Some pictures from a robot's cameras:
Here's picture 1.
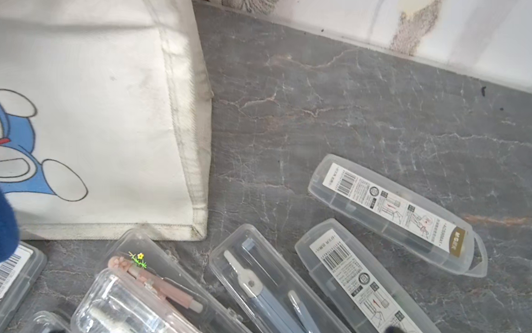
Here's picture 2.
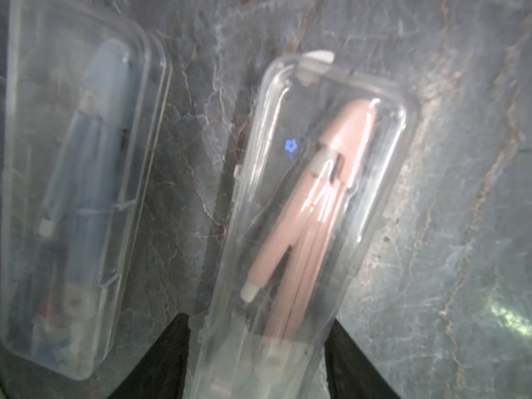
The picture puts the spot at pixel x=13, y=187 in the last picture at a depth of 87 mm.
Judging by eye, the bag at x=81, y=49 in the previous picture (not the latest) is 123 mm from the camera.
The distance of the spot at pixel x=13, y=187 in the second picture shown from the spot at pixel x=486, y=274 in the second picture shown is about 189 mm.
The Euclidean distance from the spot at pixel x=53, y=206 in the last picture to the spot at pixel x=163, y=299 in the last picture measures 58 mm.
